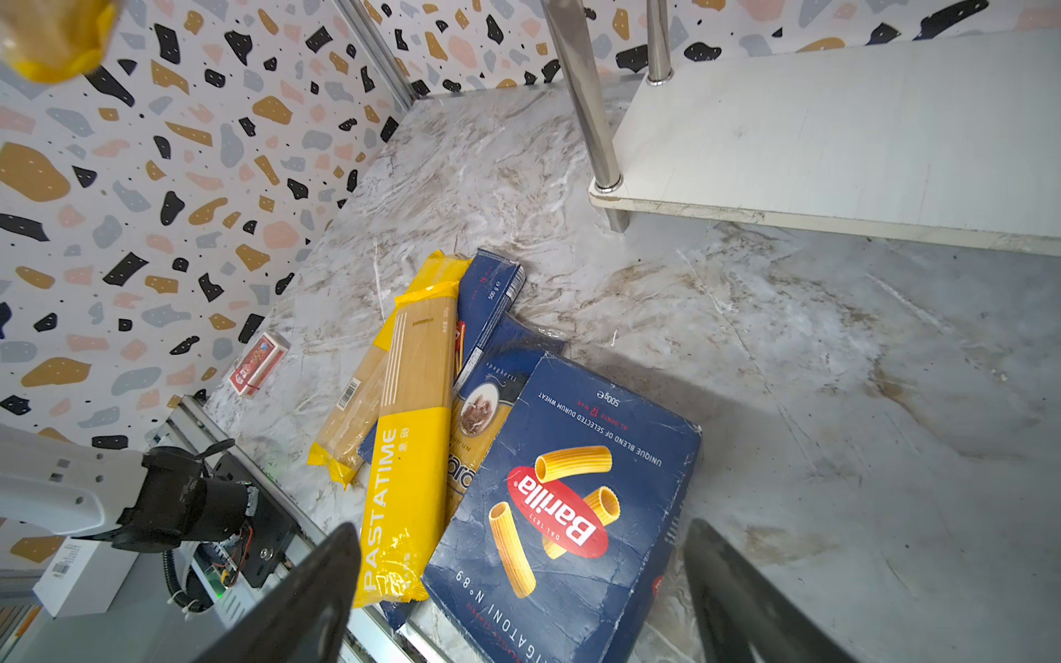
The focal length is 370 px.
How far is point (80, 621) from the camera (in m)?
0.508
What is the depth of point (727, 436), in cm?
31.2
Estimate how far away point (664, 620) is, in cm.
27.5
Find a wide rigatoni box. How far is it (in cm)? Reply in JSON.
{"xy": [547, 564], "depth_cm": 26.2}
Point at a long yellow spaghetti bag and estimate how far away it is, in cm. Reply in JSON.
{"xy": [410, 454], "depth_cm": 36.4}
